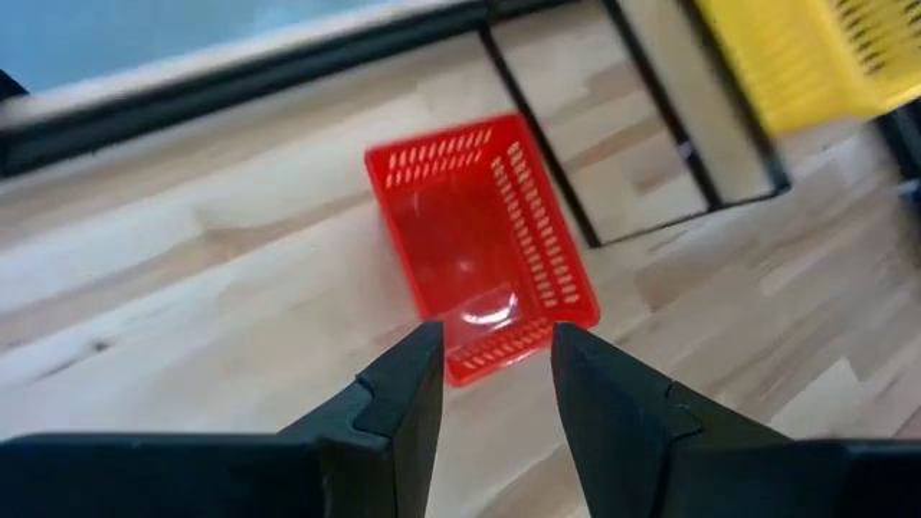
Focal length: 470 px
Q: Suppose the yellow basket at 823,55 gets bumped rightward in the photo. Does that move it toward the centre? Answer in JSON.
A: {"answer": "no"}
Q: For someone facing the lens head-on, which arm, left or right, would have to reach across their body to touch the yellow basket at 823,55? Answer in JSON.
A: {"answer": "right"}
